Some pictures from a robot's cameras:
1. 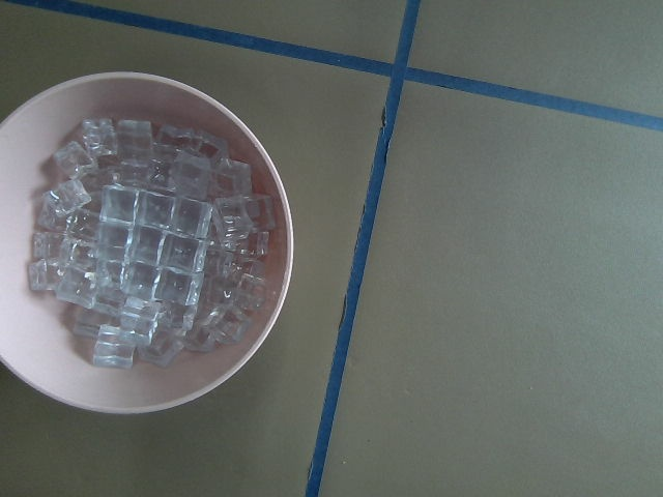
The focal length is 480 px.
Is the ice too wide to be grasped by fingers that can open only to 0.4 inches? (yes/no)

Yes.

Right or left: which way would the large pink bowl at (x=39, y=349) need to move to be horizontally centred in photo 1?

Right.

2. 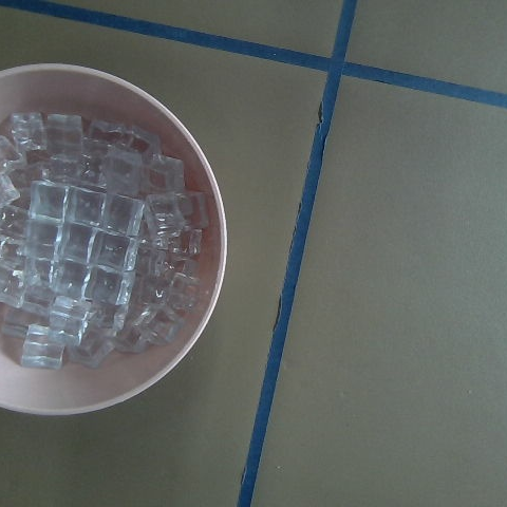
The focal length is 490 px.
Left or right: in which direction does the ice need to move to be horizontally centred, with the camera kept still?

Right.

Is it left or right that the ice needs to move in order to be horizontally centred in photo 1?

Right.

